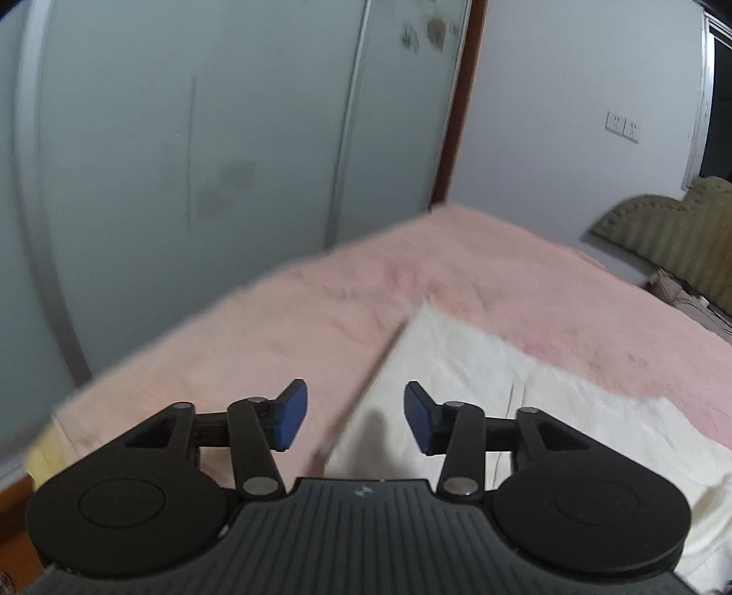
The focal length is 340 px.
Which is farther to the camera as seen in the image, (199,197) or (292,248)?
(292,248)

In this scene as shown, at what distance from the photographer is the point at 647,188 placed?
110.5 cm

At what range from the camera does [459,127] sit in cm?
147.9

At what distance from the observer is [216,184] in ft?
2.164

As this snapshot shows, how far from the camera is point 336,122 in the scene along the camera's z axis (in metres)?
0.877

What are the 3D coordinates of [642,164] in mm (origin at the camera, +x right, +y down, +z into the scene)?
(1291, -671, 1084)

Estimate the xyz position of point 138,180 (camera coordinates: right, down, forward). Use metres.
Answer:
(-0.413, -0.240, 0.504)

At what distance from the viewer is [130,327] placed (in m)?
0.623

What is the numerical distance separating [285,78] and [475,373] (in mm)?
755

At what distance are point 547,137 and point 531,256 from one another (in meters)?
1.097

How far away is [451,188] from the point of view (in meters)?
1.674

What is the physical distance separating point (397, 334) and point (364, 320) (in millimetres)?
36

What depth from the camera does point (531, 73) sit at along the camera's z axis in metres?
1.227

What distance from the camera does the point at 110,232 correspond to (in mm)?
506

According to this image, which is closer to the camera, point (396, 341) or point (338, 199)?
point (396, 341)

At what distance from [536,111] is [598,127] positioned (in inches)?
12.42

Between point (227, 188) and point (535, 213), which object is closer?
point (227, 188)

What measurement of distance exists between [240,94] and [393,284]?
0.539 metres

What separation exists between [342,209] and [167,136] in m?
0.639

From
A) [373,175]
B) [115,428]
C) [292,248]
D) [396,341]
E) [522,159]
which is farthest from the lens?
[522,159]

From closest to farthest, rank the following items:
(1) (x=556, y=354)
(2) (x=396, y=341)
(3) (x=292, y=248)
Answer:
(2) (x=396, y=341) < (1) (x=556, y=354) < (3) (x=292, y=248)

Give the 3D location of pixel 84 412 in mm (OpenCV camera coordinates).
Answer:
(-221, 81, 198)

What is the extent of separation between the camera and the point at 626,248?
1.234m
